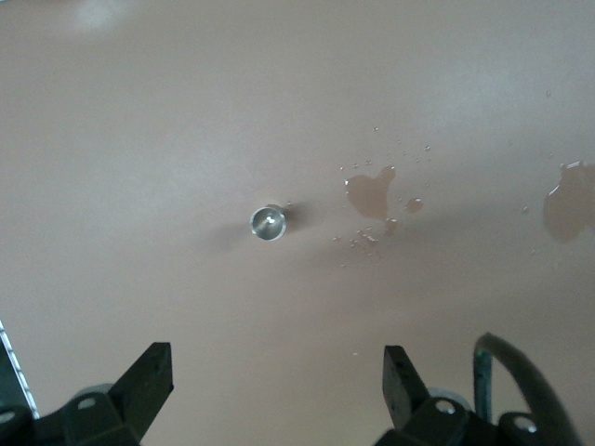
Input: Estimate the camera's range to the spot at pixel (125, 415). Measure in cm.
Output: 9.1 centimeters.
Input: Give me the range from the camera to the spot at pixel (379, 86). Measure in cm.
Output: 60.2 centimeters.
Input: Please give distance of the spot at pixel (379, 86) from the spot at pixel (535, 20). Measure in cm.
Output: 27.9 centimeters.
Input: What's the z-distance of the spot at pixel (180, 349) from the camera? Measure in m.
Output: 0.657 meters.
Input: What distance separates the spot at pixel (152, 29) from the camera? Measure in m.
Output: 0.583 meters.
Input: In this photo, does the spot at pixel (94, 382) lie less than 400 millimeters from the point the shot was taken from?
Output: No.
